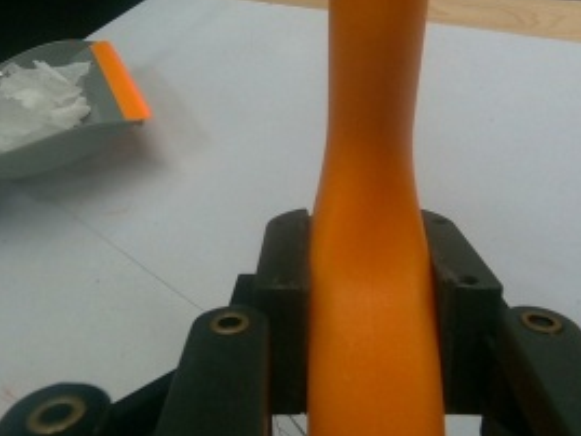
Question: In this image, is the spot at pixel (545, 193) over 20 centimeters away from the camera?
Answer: yes

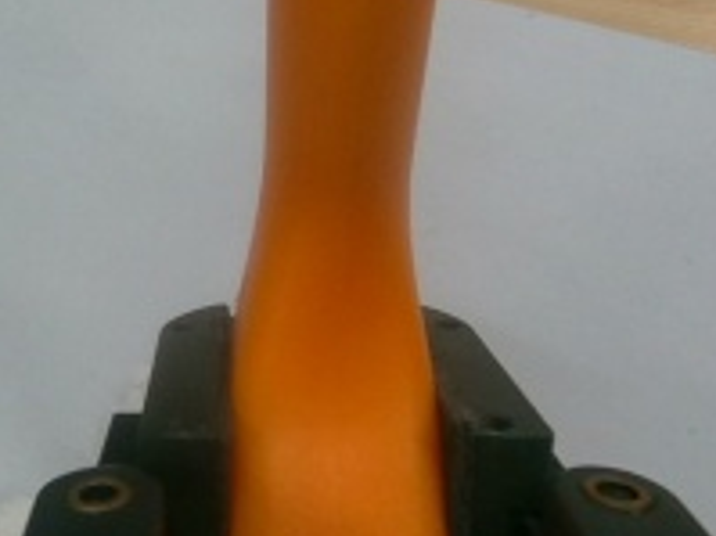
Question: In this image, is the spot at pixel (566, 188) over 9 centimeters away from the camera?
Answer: yes

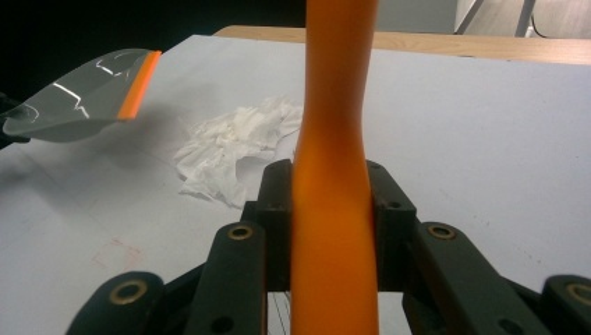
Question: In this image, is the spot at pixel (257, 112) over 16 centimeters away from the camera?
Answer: yes

